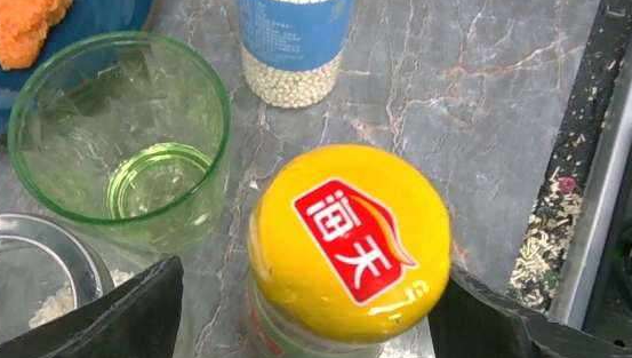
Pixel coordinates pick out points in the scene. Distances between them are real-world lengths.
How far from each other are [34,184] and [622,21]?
0.381 m

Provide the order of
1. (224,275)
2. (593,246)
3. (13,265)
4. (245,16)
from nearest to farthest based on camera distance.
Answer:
(13,265)
(245,16)
(224,275)
(593,246)

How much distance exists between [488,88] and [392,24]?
75mm

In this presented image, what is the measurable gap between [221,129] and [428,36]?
0.594ft

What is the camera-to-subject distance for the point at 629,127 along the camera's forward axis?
0.314 m

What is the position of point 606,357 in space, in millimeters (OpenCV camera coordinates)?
(47, 29, 78)

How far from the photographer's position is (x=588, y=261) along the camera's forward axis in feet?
0.905

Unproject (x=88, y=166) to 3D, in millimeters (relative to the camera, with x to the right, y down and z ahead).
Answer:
(-109, -6, 234)

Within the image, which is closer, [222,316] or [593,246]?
[222,316]

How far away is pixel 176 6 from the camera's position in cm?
32.1

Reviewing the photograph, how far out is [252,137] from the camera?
29.1 centimetres

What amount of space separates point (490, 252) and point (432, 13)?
0.164 metres

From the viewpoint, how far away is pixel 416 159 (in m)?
0.294

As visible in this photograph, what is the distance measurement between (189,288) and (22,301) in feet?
0.357

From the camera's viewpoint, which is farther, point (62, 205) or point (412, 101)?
point (412, 101)

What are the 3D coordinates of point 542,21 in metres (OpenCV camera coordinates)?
(0.153, -0.107, 0.341)

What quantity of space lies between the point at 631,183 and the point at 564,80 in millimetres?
79

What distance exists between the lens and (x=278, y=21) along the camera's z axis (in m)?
0.227

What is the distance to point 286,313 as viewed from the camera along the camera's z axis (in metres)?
0.087

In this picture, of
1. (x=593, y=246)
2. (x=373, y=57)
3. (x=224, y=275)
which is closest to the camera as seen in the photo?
(x=224, y=275)

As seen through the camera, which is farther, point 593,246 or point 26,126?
point 593,246

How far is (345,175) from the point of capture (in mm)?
88

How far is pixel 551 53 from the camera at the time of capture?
331mm
